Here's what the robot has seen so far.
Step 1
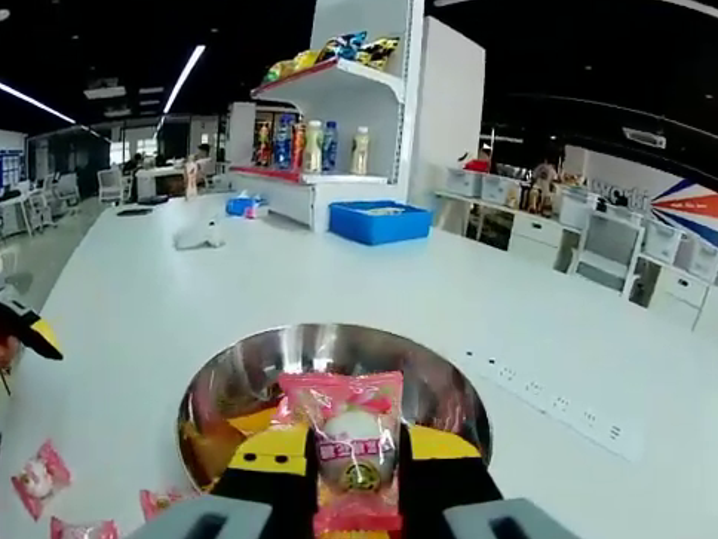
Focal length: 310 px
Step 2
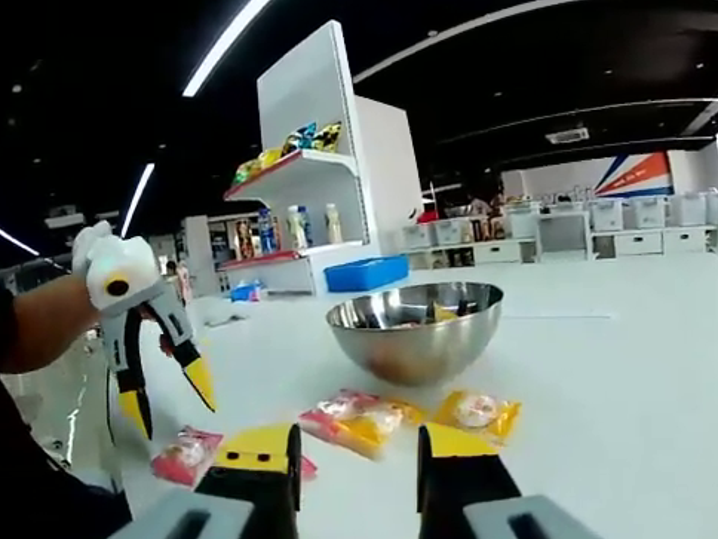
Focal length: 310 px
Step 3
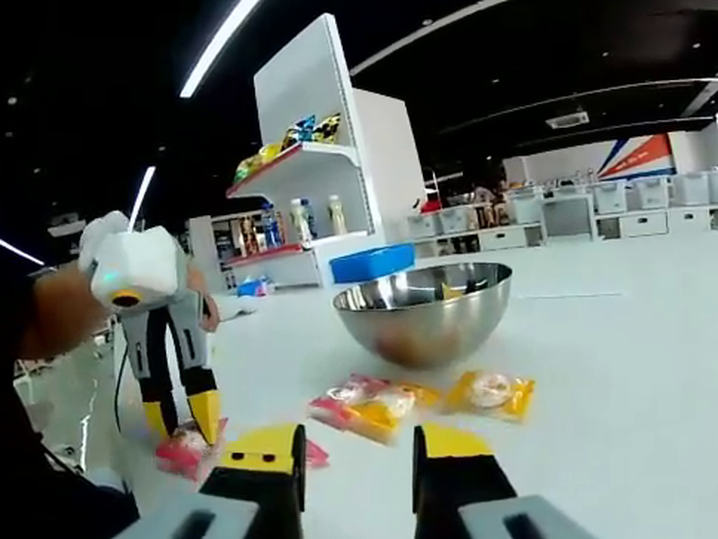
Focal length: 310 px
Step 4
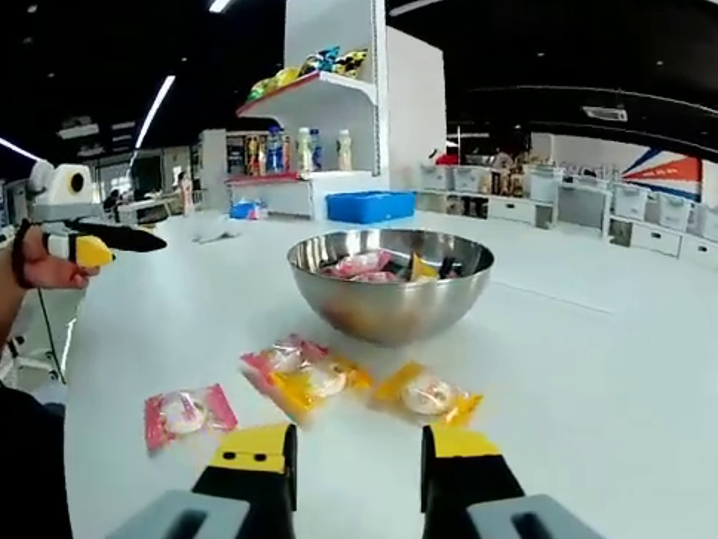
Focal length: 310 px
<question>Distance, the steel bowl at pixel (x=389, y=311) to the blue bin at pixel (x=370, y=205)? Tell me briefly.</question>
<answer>I'd say 76.7 centimetres.</answer>
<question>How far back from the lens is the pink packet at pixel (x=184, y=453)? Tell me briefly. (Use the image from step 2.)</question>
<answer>That's 20.5 centimetres.</answer>
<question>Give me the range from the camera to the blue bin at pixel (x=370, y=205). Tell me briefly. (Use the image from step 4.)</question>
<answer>That's 95.9 centimetres.</answer>
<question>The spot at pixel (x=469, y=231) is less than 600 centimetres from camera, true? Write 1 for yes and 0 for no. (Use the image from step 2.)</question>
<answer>1</answer>
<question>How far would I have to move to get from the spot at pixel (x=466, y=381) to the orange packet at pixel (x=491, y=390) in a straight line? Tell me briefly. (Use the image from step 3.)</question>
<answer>3.0 centimetres</answer>
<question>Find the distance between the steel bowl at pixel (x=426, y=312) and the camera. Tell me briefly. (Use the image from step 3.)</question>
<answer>That's 25.0 centimetres.</answer>
